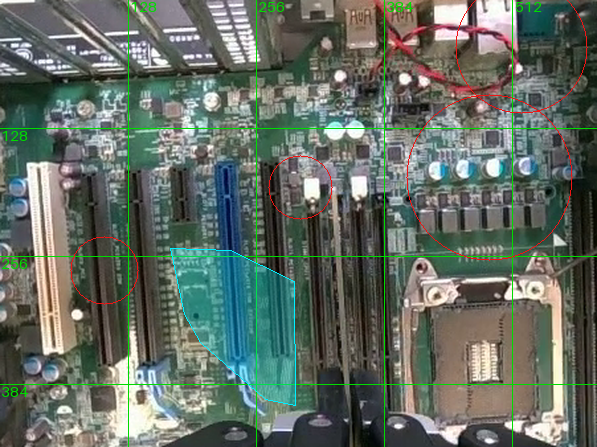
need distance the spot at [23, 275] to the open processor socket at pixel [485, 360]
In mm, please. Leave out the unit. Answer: 223
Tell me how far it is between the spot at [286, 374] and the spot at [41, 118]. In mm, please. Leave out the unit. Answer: 167
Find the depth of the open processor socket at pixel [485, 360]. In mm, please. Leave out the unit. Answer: 245
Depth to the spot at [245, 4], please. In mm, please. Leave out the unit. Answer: 166
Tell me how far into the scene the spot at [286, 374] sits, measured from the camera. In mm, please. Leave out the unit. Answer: 248
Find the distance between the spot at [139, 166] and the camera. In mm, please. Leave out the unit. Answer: 245
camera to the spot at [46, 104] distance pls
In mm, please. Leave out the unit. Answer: 245
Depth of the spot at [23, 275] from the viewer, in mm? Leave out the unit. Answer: 246
